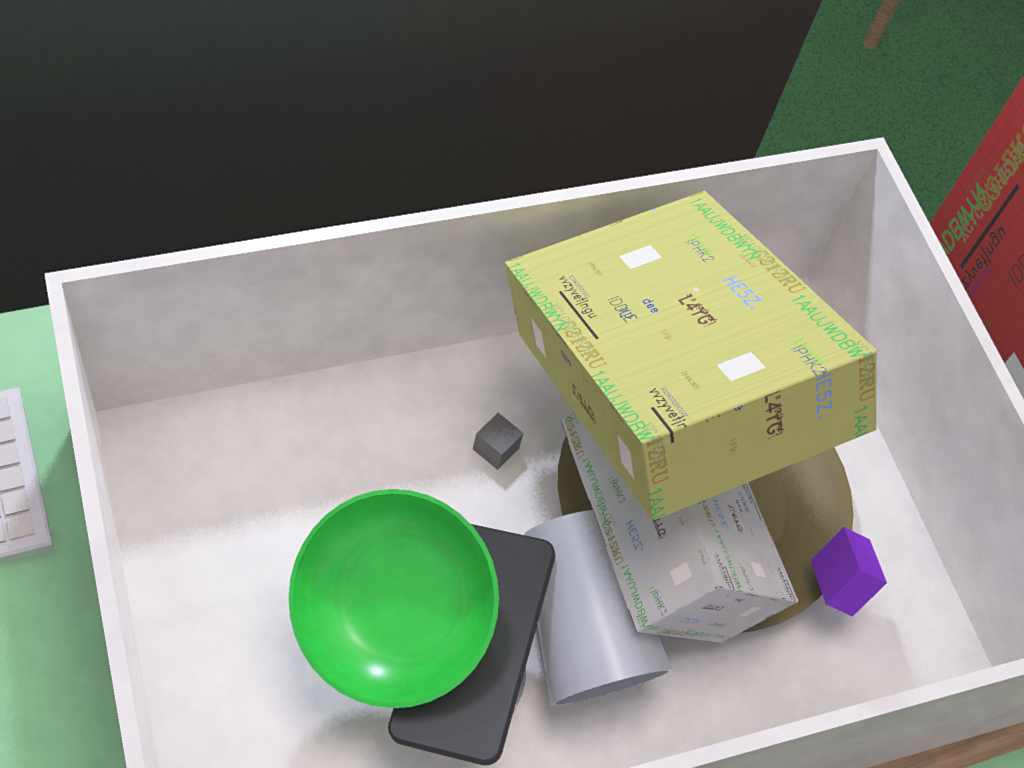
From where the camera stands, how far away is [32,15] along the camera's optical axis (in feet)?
3.347

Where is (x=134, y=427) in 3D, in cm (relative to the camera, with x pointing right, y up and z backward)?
(-27.6, -3.2, -101.4)

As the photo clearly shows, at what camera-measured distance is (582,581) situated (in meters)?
0.904

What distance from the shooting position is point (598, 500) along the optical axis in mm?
928

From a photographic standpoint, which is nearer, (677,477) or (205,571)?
(677,477)

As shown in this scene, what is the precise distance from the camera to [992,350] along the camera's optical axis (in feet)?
3.083

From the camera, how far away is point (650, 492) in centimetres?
80.6

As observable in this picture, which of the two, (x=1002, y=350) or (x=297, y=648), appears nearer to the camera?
(x=297, y=648)

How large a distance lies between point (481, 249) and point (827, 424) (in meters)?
0.285

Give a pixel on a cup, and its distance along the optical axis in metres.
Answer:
[589,618], 0.894 metres

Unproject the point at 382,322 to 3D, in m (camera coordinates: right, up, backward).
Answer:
(-0.096, 0.046, -1.026)

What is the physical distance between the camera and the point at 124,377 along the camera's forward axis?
0.988 metres

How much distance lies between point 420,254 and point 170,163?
35.1cm

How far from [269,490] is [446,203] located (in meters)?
0.473

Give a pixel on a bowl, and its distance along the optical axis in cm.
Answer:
(393,598), 88.7 cm

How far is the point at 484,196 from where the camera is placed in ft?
4.572

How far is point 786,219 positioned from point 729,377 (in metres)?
0.296

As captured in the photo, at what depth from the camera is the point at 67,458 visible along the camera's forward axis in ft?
3.283

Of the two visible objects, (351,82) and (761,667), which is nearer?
(761,667)
